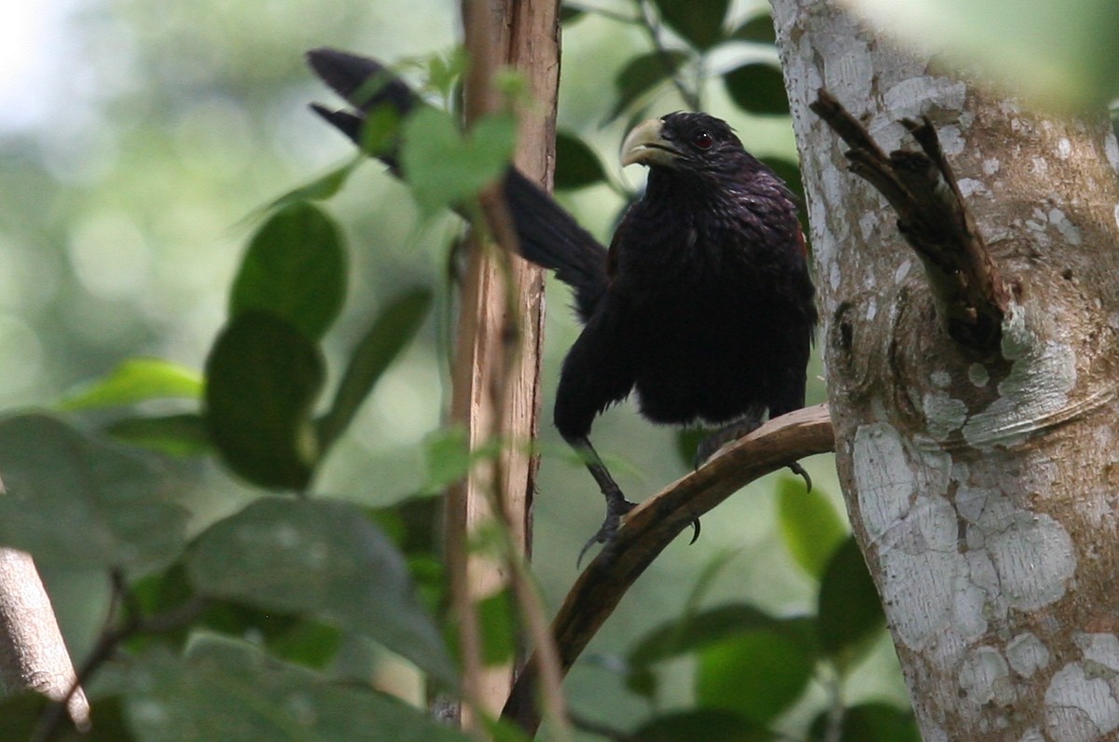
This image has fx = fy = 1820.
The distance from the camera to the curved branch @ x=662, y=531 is 30.6 inches.
